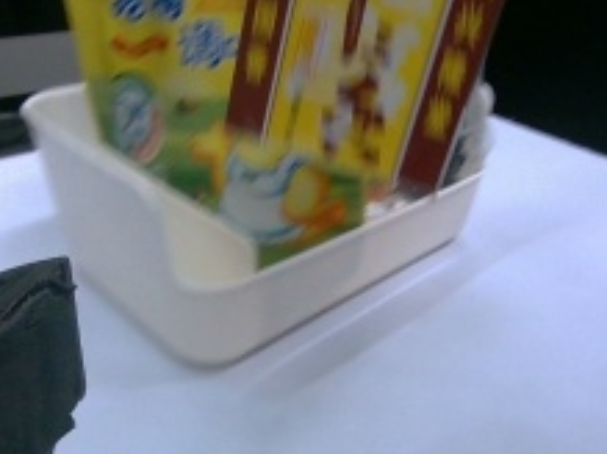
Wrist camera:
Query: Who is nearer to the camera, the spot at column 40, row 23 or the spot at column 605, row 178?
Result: The spot at column 605, row 178.
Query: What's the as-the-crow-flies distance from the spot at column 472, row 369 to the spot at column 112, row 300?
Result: ~182 millimetres.
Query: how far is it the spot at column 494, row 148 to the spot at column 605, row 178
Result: ~96 millimetres.
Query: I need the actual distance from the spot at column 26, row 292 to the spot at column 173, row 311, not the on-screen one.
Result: ~177 millimetres.
